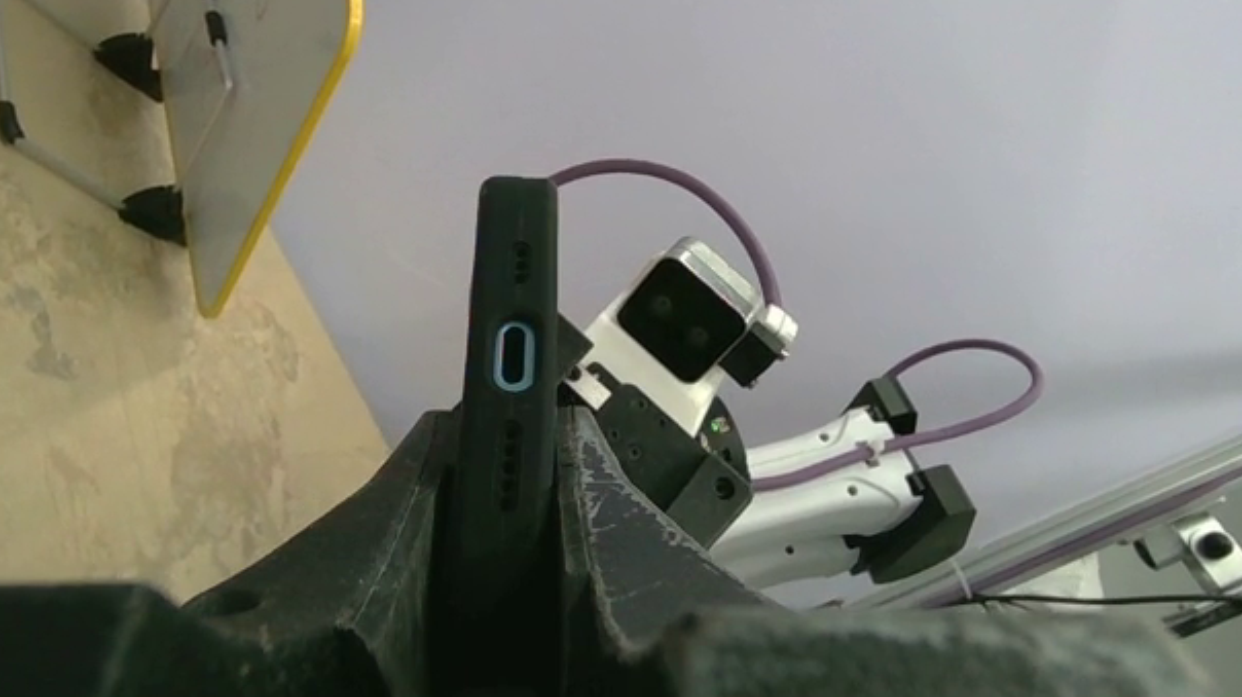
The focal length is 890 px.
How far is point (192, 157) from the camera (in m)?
0.612
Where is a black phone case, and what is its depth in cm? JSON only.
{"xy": [506, 447], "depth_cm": 10.7}
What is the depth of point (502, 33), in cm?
80.8
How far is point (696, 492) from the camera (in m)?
0.306
